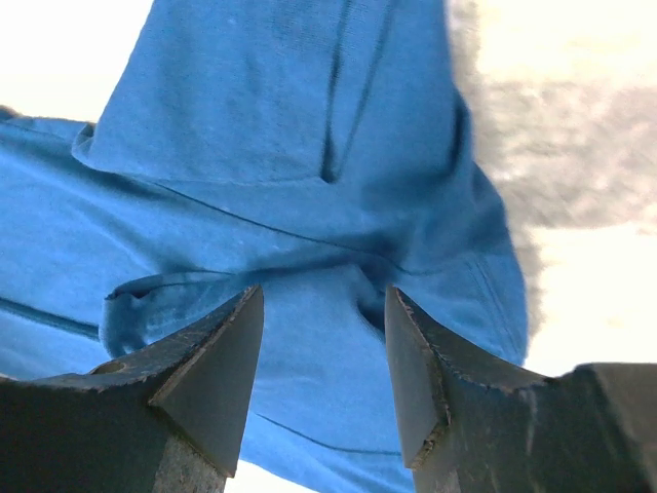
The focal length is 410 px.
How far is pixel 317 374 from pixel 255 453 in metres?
0.155

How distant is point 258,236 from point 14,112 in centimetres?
15.0

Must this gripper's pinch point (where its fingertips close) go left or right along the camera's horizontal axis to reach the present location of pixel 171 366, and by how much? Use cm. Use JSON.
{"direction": "left", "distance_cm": 2.6}

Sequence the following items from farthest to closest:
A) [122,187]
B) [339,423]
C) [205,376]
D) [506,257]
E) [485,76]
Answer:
[339,423] → [122,187] → [506,257] → [485,76] → [205,376]

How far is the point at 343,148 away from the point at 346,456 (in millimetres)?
219

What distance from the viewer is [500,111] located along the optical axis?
5.63 inches

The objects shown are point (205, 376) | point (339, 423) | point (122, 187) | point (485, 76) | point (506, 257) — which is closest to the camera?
point (205, 376)

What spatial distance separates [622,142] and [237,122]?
141 millimetres

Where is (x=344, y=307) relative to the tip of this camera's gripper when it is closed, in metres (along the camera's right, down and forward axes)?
(0.009, 0.010, 0.034)

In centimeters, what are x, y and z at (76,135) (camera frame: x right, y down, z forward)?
(-12.9, -5.4, 19.8)

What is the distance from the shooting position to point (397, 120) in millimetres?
146

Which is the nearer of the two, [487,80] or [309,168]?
[487,80]

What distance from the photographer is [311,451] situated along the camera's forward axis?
0.291 meters

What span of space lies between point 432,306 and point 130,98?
15.4cm

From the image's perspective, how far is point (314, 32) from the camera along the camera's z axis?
5.42 inches

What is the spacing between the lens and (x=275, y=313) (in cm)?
19.7

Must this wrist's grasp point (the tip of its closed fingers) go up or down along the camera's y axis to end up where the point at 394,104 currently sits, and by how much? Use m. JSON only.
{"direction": "up", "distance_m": 0.068}

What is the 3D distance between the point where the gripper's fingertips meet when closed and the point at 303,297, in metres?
0.040

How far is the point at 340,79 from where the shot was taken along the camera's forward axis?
14.6cm

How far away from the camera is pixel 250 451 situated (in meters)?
0.334

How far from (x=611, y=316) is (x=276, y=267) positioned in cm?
15.5

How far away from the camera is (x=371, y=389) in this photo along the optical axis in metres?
0.232

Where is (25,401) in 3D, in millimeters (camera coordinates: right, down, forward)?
(-33, 16, 42)

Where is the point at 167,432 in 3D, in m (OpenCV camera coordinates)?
(-0.029, 0.032, 0.068)

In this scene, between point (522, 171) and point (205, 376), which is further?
point (522, 171)

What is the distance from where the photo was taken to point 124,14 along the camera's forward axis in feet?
0.543

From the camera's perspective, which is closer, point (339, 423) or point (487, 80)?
point (487, 80)
